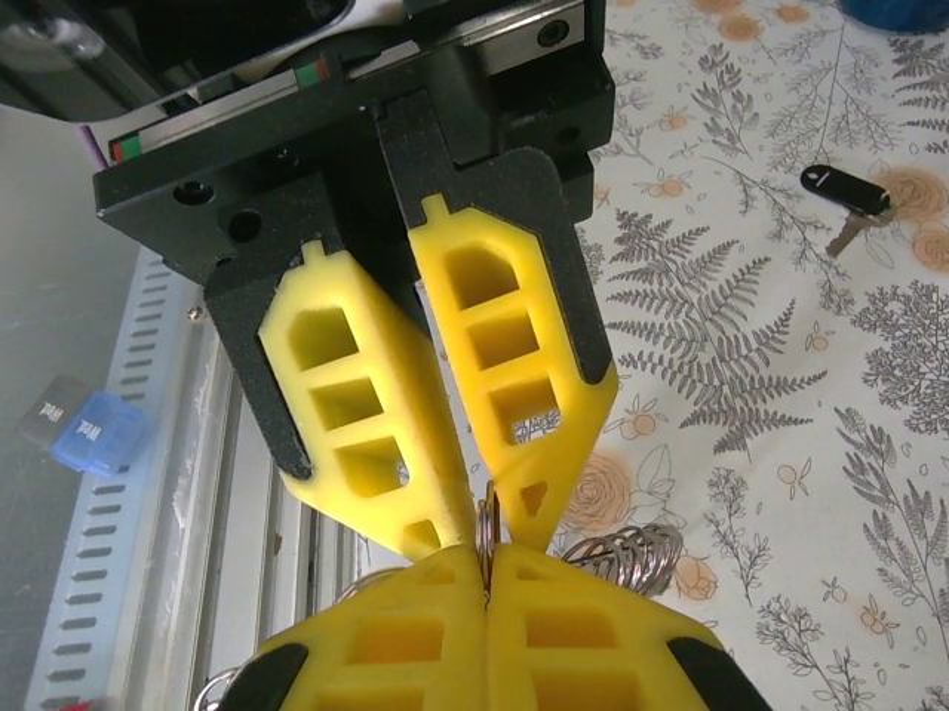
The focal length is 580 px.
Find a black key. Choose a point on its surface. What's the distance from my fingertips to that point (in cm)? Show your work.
Where the fingertips would meet: at (486, 575), depth ≈ 9.3 cm
Black key: at (840, 187), depth ≈ 32.9 cm
Forward = object depth - fingertip depth = 32.9 - 9.3 = 23.6 cm
Right of the fingertips ≈ 20.6 cm
Down from the fingertips ≈ -13.2 cm
Distance = √(forward² + right² + down²) = √(23.6² + 20.6² + (-13.2)²) = 34.0 cm
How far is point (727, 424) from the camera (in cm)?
27.8
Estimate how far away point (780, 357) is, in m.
0.29
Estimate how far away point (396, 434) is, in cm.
9.9
